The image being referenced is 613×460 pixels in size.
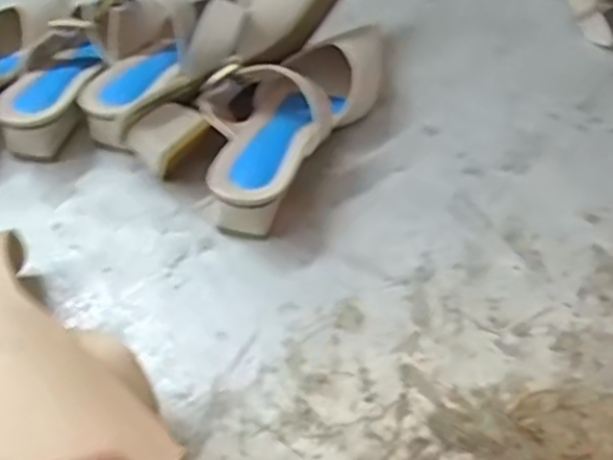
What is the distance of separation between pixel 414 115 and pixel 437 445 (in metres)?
0.290

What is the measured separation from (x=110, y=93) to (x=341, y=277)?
244 millimetres

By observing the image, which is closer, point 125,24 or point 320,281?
point 320,281

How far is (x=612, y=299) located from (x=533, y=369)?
73 millimetres

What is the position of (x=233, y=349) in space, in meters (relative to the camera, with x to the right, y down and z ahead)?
(-0.047, 0.077, 0.484)

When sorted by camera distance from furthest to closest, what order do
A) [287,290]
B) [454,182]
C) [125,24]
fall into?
[125,24], [454,182], [287,290]

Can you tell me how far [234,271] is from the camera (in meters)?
0.523

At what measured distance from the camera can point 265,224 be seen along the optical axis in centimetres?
53.6

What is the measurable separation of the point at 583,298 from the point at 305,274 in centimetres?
17.9

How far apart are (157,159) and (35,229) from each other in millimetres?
105

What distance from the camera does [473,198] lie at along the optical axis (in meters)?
0.552

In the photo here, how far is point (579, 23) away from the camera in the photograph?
0.661m

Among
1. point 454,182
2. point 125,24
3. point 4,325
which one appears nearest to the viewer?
point 4,325

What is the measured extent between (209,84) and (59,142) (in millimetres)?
132

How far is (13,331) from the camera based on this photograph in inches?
17.15

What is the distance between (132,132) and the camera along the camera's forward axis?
0.560 meters

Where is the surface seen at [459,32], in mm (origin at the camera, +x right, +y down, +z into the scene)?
(136, -176, 680)

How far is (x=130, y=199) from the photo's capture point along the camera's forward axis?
573mm

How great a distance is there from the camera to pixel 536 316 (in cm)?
48.4

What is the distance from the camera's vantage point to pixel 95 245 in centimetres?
54.7

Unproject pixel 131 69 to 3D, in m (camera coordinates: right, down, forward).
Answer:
(-0.146, -0.134, 0.622)

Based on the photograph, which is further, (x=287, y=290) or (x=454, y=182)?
(x=454, y=182)

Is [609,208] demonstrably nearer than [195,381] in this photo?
No
